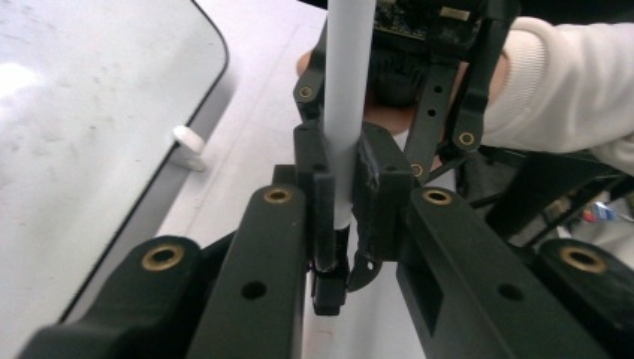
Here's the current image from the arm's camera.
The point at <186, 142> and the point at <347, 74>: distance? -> Roughly 161 mm.
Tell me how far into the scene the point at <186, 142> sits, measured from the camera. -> Roughly 219 mm.
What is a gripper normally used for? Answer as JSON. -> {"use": "grasping and holding objects"}
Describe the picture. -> A black mechanical gripper holds a white rod beside a pale tabletop, while a hand in a white sleeve is by another black device behind it.
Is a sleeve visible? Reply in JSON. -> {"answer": "yes"}
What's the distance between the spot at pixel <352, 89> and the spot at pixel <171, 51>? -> Roughly 195 mm.
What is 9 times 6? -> Nine times six is 54.
